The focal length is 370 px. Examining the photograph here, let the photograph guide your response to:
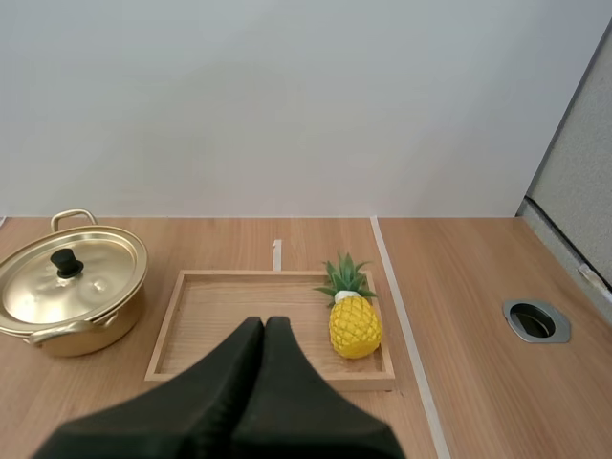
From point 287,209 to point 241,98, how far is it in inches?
7.81

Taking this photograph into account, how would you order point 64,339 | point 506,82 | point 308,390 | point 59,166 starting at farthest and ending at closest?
point 59,166 > point 506,82 > point 64,339 > point 308,390

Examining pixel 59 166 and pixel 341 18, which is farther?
pixel 59 166

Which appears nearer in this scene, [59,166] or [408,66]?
[408,66]

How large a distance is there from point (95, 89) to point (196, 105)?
131 millimetres

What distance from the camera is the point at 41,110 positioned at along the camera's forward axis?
0.499 m

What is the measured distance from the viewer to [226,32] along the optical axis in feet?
1.471

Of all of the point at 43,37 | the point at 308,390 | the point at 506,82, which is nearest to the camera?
the point at 308,390

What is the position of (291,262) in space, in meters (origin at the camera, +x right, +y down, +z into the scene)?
(-0.026, 0.044, 0.552)

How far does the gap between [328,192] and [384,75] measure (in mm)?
199

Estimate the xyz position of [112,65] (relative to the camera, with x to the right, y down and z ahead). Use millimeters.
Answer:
(-249, -213, 466)

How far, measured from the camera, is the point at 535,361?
1.430 feet

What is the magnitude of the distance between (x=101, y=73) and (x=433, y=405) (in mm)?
564

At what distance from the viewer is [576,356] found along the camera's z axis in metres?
0.444

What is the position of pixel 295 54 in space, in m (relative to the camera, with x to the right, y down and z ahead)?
(-0.016, -0.227, 0.469)

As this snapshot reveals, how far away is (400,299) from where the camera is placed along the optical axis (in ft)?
1.648

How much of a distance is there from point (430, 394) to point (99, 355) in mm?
376

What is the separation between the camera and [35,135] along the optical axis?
0.521 m

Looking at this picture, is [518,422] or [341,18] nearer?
[518,422]

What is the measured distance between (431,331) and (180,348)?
306mm

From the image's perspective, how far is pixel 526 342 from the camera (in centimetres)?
45.7

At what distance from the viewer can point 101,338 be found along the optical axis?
1.339 ft

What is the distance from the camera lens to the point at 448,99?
51.8cm
